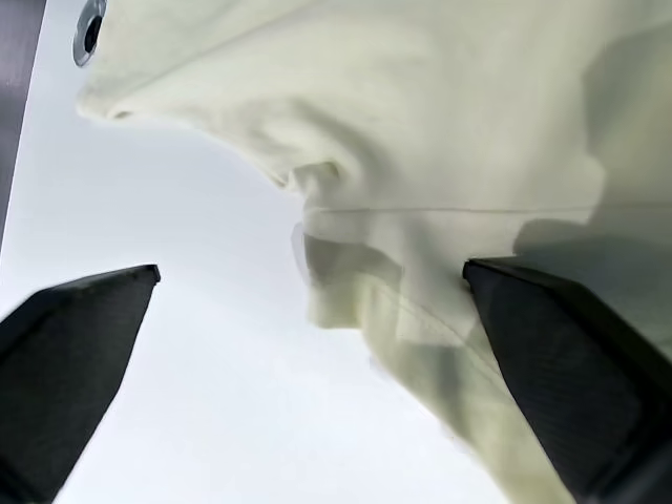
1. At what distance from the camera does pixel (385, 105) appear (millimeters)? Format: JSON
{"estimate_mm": 112}
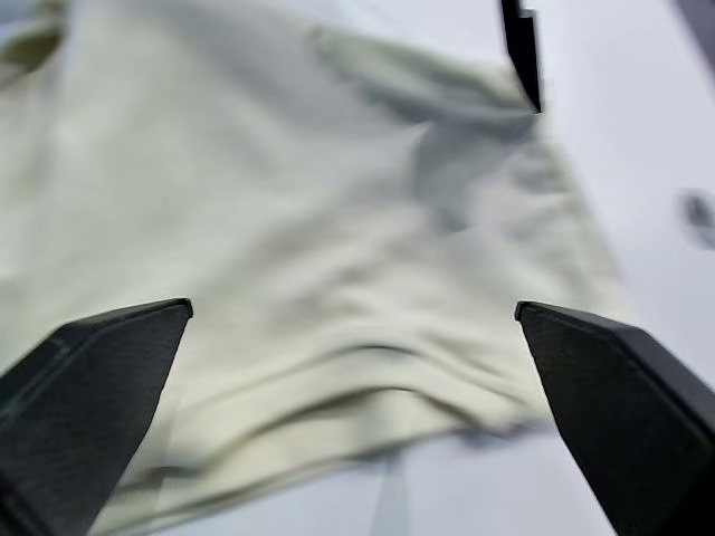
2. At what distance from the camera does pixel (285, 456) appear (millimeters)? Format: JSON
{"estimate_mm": 125}
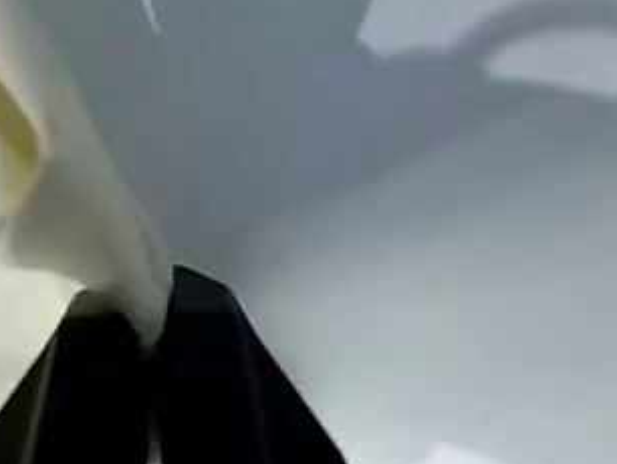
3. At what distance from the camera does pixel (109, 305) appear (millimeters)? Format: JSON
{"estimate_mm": 74}
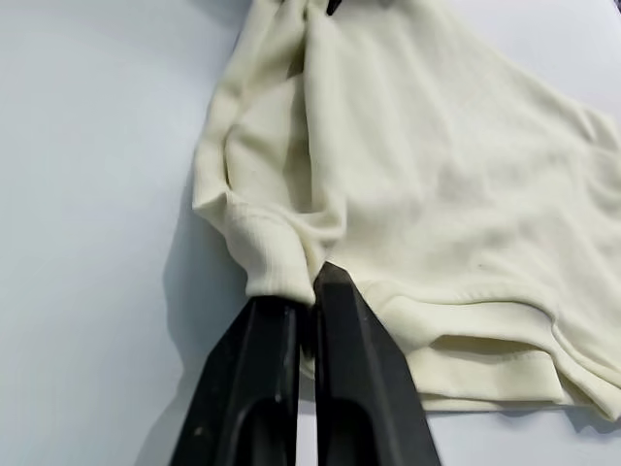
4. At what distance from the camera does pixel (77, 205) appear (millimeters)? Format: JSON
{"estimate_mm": 91}
